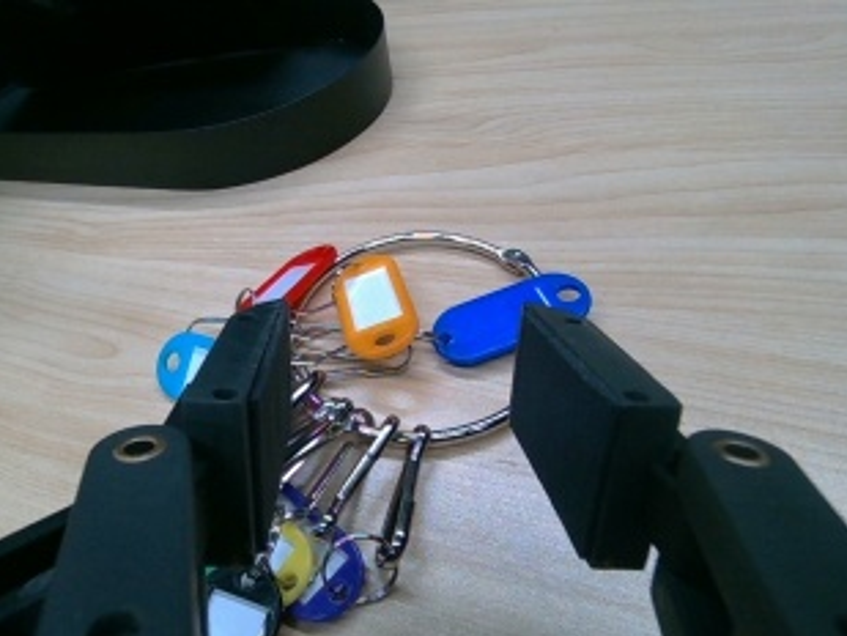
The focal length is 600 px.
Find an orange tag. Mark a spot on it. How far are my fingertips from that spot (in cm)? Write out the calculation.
Where the fingertips would meet: pixel (402, 363), depth ≈ 11.2 cm
Orange tag: pixel (374, 302), depth ≈ 17.9 cm
Ahead = object depth − fingertip depth = 17.9 − 11.2 = 6.7 cm
Right of the fingertips ≈ -0.3 cm
Down from the fingertips ≈ -1.4 cm
Total distance = √(ahead² + right² + down²) = √(6.7² + (-0.3)² + (-1.4)²) = 6.9 cm
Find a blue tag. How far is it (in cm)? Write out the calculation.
Position in the image: (478, 324)
Edges: (438, 345), (586, 290)
Size in pixels = √((586 − 438)² + (345 − 290)²) = 158 px
True size ≈ 4.8 cm
Distance from the camera = focal length × true size / size in pixels = 600 × 4.8 / 158 = 18.2 cm
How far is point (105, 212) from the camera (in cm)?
27.6
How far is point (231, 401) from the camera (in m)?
0.073
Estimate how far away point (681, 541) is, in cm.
6.8
